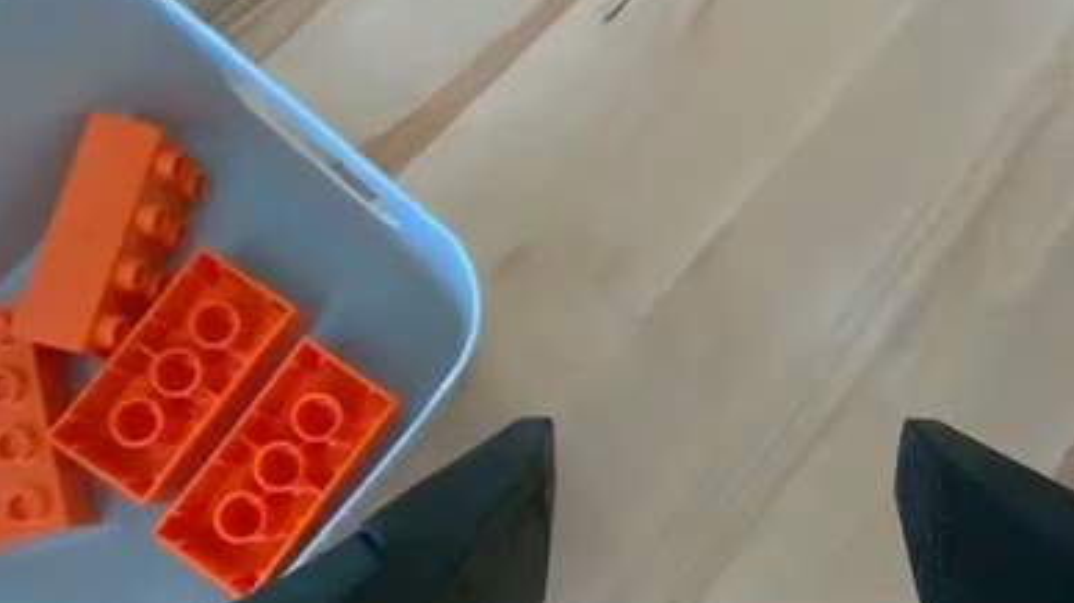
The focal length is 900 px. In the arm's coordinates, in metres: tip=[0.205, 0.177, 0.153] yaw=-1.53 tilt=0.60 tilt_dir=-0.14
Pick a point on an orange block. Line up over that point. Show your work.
Orange block: at (134, 189)
Spot straight below the gripper: (630, 508)
Error right in the image ≈ -0.141 m
Error up in the image ≈ 0.085 m
Image right, in the arm's axes = (cos(yaw), sin(yaw)) = (cos(-1.53), sin(-1.53)) = (0.041, -0.999)
Image up, in the arm's axes = (-sin(yaw), cos(yaw)) = (0.999, 0.041)
Move = error right · image right + error up · image up = -0.141 · (0.041, -0.999) + 0.085 · (0.999, 0.041) = (0.079, 0.144) m
Goal = tip + move = (0.205, 0.177) + (0.079, 0.144) = (0.284, 0.321) m
Distance to move = √(0.079² + 0.144²) = 0.164 m
Lined up before the move (within 0.02 m)? 0.164 ≥ 0.02, so no
